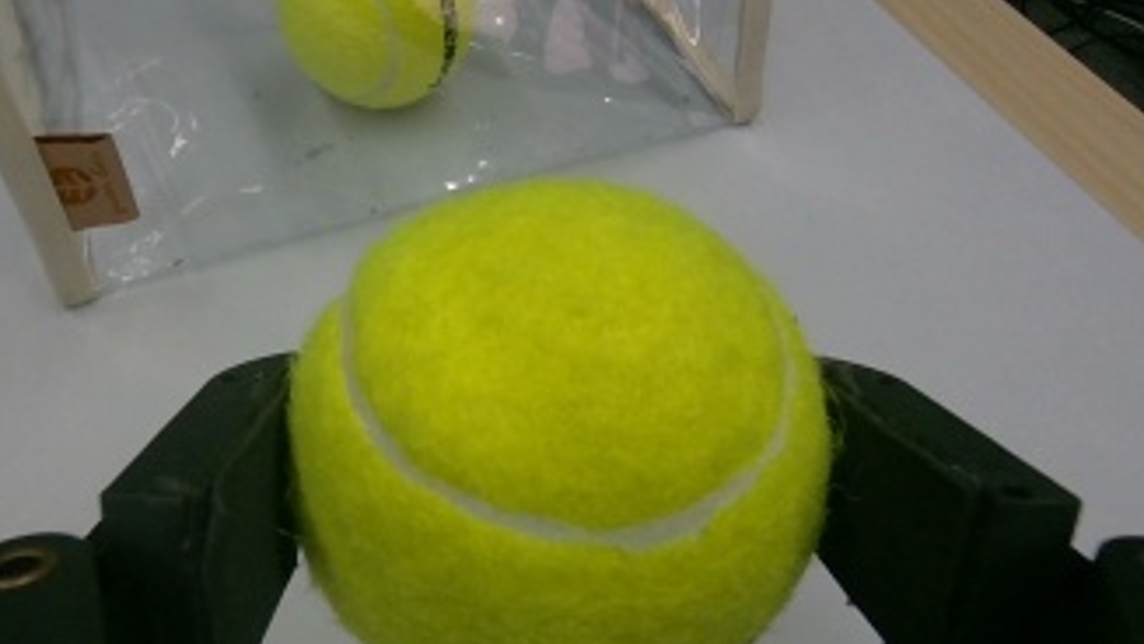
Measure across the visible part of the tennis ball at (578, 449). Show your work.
Real span ≈ 4.8 cm
Endpoints: (295, 449), (827, 449)
Span in pixels = 827 − 295 = 532 px
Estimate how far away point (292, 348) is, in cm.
22.4
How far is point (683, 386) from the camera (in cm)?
5.6
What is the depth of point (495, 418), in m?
0.057
